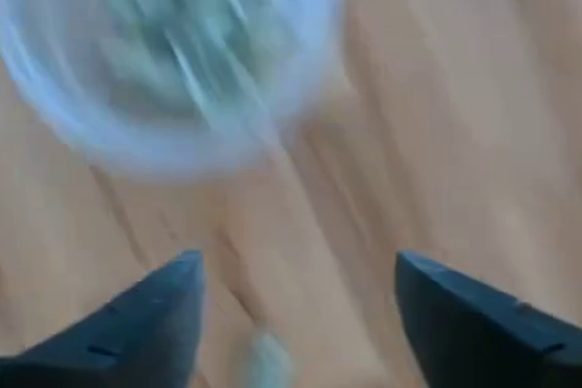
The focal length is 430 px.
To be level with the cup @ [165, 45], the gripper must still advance 13.2cm.
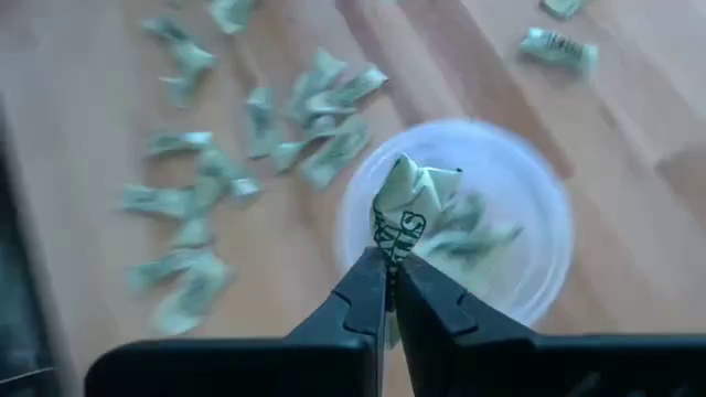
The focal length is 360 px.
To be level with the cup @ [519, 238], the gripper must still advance 11.9cm.
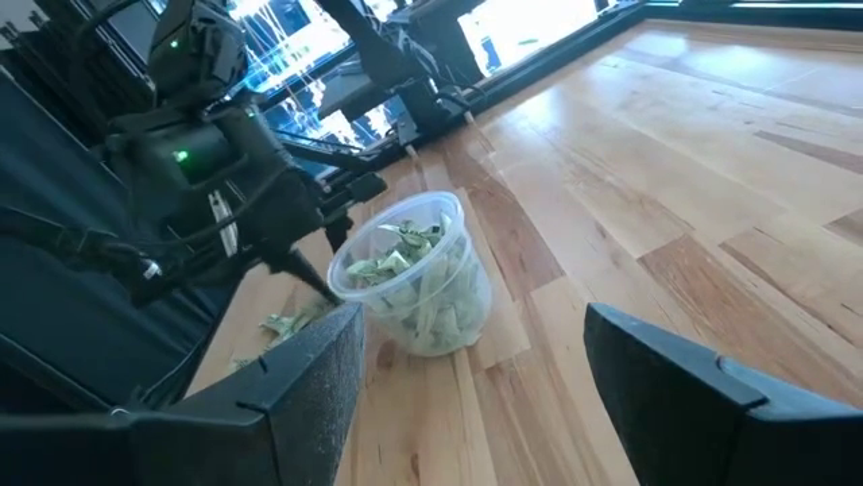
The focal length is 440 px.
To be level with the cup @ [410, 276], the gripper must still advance 14.0cm.
